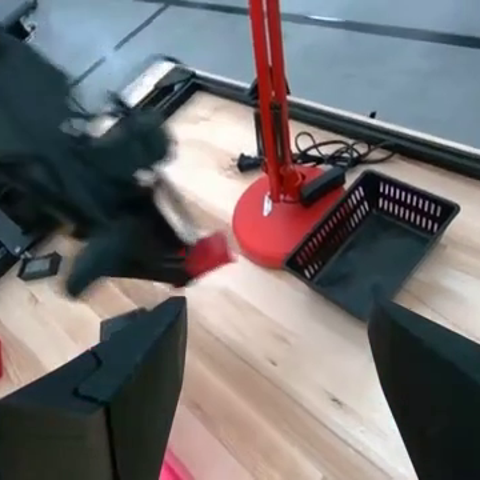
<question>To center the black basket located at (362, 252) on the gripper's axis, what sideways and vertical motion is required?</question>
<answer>128 mm to the right; 128 mm down.</answer>
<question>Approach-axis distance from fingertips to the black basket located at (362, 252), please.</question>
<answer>Roughly 362 mm.</answer>
